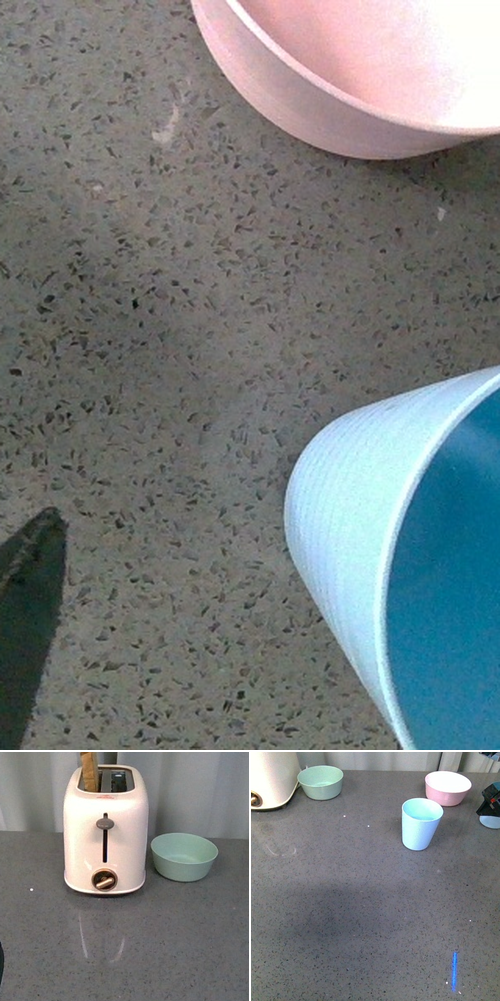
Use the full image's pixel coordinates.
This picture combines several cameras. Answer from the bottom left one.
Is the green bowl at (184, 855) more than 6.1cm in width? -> Yes
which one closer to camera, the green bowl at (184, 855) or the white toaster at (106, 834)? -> The white toaster
